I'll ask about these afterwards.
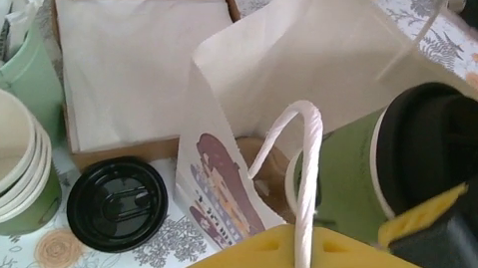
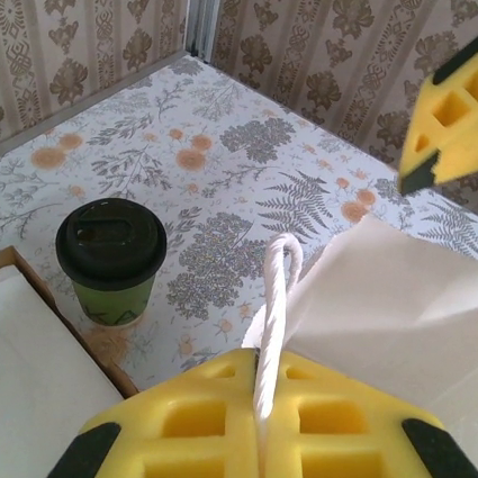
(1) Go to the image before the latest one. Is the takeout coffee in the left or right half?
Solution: right
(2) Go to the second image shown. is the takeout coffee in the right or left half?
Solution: left
